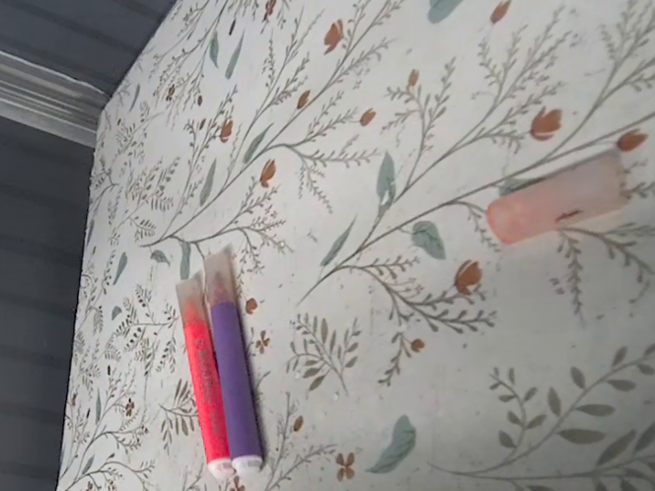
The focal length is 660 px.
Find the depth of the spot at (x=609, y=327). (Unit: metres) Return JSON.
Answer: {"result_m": 0.226}
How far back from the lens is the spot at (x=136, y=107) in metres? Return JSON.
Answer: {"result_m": 0.633}
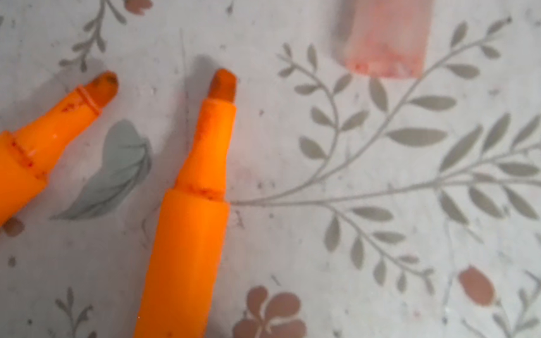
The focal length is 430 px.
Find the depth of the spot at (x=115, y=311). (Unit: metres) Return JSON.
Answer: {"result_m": 0.096}
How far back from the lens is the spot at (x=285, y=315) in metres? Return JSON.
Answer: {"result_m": 0.103}
